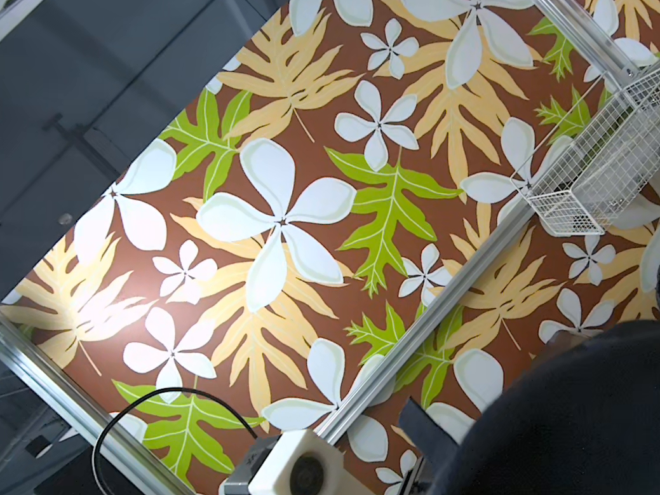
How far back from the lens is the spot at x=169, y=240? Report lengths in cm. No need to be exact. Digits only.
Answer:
80
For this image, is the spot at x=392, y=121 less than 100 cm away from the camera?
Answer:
yep
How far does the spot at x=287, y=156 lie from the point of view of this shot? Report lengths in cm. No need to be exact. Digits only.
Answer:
78
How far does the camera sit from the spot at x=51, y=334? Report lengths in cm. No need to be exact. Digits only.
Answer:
81
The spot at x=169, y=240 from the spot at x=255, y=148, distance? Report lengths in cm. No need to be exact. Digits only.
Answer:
20
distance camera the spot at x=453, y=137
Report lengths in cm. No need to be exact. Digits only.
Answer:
75
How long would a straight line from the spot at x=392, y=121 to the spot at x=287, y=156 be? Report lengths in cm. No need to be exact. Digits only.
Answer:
19
